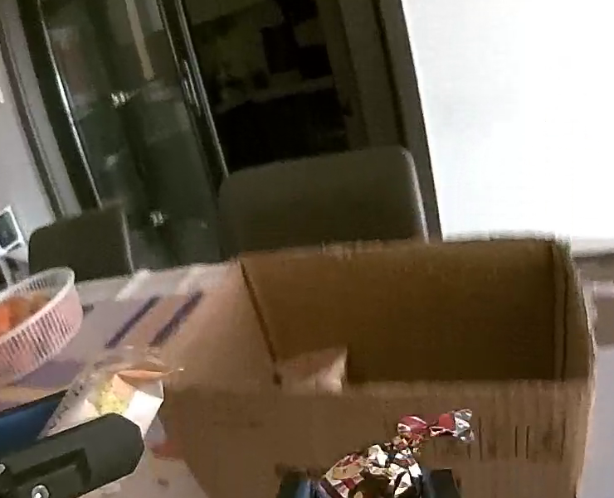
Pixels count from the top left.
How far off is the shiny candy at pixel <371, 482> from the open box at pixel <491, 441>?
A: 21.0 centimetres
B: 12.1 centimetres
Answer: B
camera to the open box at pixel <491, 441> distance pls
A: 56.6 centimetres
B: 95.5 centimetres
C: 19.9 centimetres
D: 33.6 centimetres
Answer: C
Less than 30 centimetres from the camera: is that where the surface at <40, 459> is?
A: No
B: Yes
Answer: B
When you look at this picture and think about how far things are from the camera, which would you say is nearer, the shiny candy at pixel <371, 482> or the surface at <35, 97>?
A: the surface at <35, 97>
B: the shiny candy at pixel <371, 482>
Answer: B
